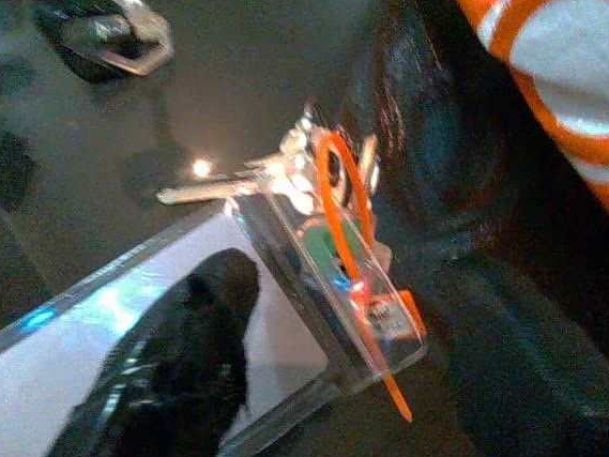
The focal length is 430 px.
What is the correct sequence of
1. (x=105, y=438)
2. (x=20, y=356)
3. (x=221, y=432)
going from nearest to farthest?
(x=105, y=438) < (x=221, y=432) < (x=20, y=356)

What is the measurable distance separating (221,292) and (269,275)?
0.04 m

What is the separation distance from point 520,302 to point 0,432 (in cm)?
11.2

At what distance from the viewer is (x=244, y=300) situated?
93 millimetres

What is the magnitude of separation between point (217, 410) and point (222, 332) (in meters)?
0.01

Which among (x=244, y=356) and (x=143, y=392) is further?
(x=244, y=356)

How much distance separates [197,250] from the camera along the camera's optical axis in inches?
4.59

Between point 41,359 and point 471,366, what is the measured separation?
0.10m

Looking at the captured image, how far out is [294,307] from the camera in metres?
0.12

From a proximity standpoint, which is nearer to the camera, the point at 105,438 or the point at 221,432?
the point at 105,438

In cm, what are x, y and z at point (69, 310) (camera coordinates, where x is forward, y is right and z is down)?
(10.5, -5.7, 2.0)

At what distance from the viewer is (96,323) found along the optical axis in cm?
10.5

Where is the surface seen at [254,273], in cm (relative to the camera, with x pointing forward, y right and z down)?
(10.0, -1.2, 1.1)

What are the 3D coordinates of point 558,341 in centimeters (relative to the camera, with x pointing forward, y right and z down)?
(6.9, 4.2, 1.9)

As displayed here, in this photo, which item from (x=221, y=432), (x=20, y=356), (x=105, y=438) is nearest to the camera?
(x=105, y=438)

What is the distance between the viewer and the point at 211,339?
0.07 m

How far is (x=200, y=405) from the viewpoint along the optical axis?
0.07 metres

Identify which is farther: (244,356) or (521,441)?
(244,356)

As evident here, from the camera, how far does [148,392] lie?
60 millimetres

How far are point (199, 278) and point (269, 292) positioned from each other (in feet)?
0.12

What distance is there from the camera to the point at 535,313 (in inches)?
2.90

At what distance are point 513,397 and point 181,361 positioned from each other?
0.05 metres

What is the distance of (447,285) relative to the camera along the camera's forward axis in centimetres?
8.8
